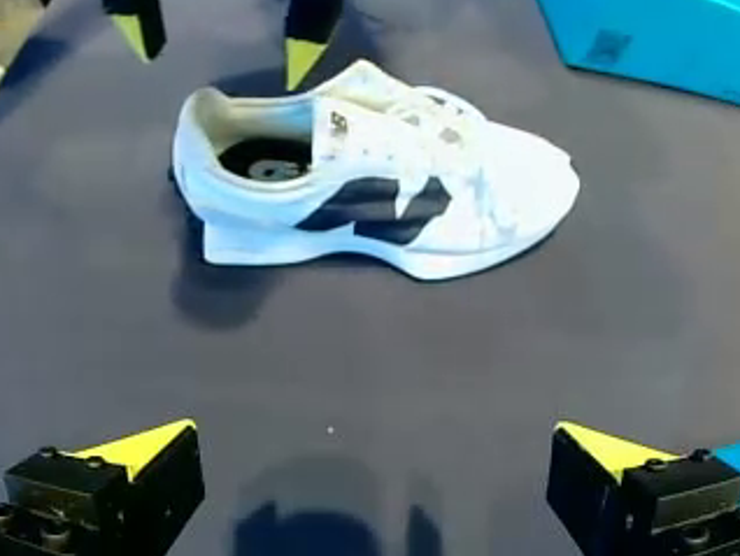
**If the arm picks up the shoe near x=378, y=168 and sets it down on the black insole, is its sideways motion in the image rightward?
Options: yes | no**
no

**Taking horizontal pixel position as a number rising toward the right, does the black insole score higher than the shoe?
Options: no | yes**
no

